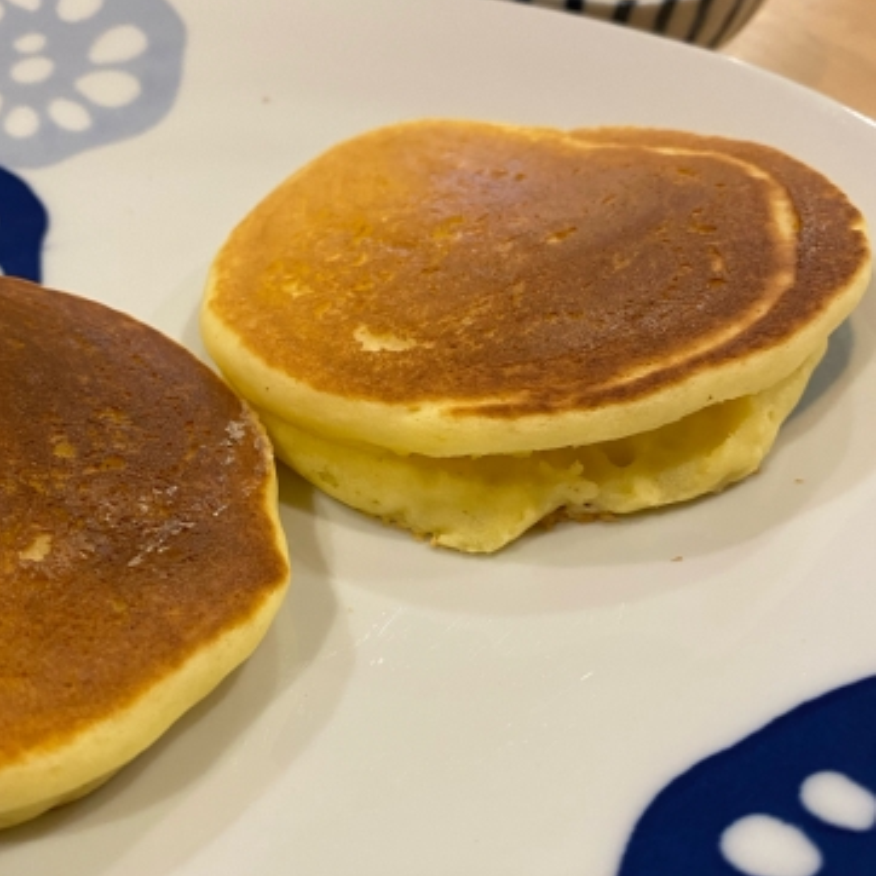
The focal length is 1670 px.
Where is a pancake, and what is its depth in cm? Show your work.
Position in the image: (531, 315)
Edges: (206, 344), (865, 281)
Apparent span = sqrt((865 - 206)^2 + (344 - 281)^2) = 662 px
Physical span ≈ 10.3 cm
Distance = focal length * physical span / apparent span = 1670 * 10.3 / 662 = 26.0 cm
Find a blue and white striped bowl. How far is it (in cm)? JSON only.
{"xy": [647, 15], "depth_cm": 34.3}
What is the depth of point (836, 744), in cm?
23.3
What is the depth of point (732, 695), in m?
0.239
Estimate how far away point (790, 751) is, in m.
0.233
